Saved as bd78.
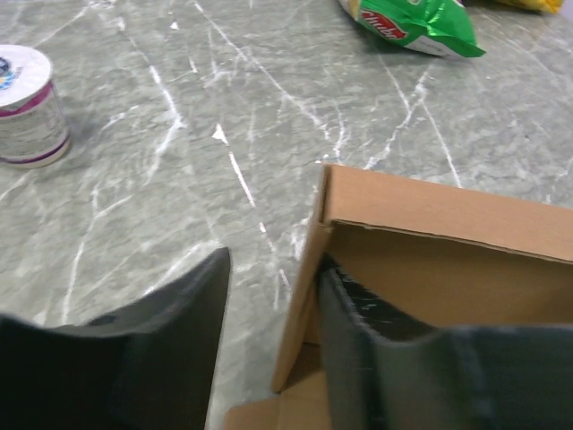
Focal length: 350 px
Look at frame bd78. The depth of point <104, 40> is 0.378 metres.
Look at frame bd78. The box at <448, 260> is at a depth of 0.138 metres.
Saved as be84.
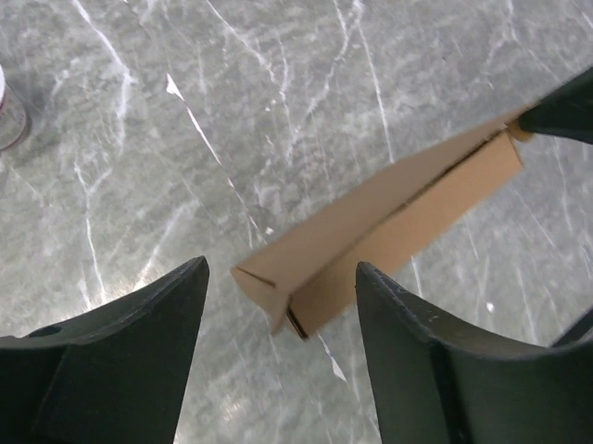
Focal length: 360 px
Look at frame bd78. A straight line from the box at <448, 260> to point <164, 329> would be 0.111 metres long.
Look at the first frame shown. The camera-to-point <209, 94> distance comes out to 0.342 metres.
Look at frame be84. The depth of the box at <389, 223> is 0.212 metres.
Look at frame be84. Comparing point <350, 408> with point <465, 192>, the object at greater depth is point <350, 408>.
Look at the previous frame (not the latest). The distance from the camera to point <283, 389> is 0.195 metres.
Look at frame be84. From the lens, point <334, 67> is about 0.385 metres away.
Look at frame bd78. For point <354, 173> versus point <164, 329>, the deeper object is point <354, 173>.
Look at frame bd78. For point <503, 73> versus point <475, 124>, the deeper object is point <503, 73>.
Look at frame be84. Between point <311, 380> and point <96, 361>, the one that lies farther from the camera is point <311, 380>.
